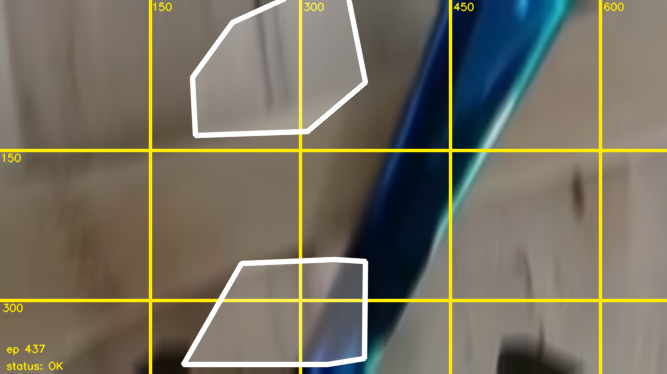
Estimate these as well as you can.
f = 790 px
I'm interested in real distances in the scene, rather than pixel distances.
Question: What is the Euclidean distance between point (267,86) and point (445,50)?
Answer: 0.029m

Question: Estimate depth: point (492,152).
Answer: 0.116m

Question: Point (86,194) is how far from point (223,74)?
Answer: 0.028m

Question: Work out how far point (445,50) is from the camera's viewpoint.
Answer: 0.111m

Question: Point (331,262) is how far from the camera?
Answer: 0.122m

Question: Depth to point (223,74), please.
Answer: 0.124m

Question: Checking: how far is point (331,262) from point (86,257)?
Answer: 0.038m

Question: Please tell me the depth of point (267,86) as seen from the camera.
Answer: 0.125m

